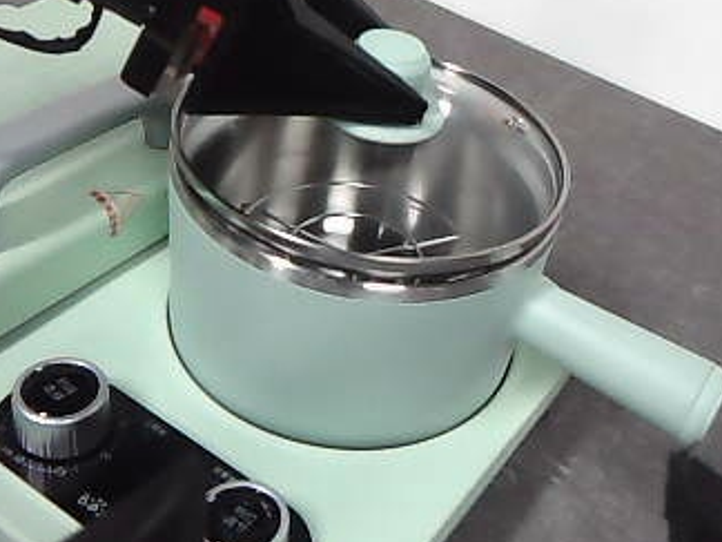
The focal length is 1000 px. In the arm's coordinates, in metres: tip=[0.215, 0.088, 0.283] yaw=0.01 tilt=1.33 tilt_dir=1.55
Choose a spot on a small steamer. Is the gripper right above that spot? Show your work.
Small steamer: pixel (339, 331)
Where the gripper would land: below the picture
Error right in the picture ≈ -0.013 m
Error up in the picture ≈ 0.188 m
Picture right, in the arm's axes = (cos(yaw), sin(yaw)) = (cos(0.01), sin(0.01)) = (1.000, 0.010)
Picture up, in the arm's axes = (-sin(yaw), cos(yaw)) = (-0.010, 1.000)
Move = error right × picture right + error up × picture up = -0.013 × (1.000, 0.010) + 0.188 × (-0.010, 1.000) = (-0.015, 0.188) m
Goal = tip + move = (0.215, 0.088) + (-0.015, 0.188) = (0.200, 0.276) m
Length of the move = √((-0.015)² + 0.188²) = 0.189 m
Lined up (within 0.02 m)? 0.189 ≥ 0.02, so no
